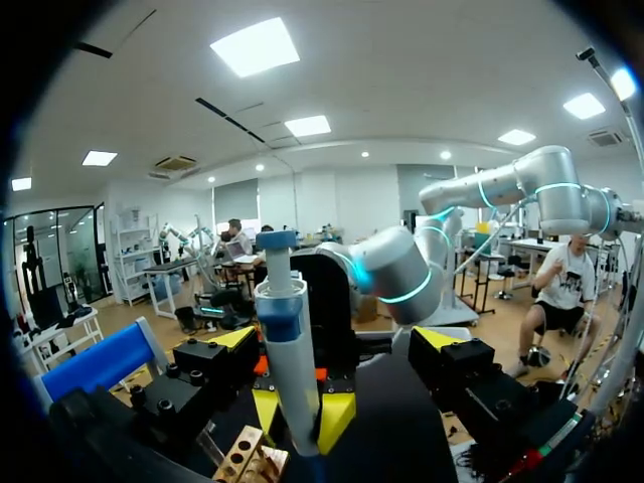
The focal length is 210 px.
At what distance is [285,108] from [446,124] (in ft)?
7.921

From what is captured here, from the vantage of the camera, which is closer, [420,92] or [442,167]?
[420,92]

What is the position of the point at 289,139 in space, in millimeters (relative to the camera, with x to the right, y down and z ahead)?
(-736, -1932, 3287)

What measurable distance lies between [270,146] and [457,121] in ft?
10.682

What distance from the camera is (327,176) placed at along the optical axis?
5.111 meters

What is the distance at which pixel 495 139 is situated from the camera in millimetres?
2695

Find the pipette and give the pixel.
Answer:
(290, 363)

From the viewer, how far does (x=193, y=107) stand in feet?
5.240

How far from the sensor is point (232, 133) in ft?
8.573

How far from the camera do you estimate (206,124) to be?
2.100 metres

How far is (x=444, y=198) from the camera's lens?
21.34 inches

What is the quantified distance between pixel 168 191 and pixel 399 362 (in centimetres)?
595.6

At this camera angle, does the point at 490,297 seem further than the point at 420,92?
Yes

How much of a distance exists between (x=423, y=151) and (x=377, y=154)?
38.97 inches

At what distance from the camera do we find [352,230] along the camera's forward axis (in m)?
5.316

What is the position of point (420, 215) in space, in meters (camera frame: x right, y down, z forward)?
(2.252, -0.897, 5.085)

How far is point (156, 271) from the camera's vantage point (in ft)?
7.344

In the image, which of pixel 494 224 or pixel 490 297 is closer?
pixel 490 297
